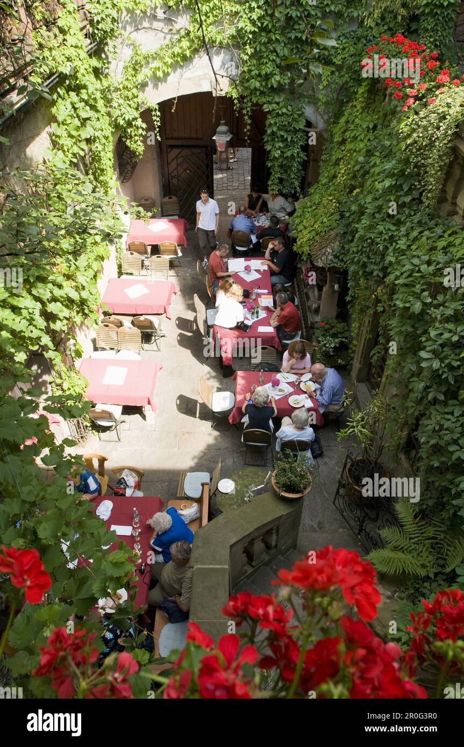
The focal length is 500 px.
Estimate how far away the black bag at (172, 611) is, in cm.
576.2
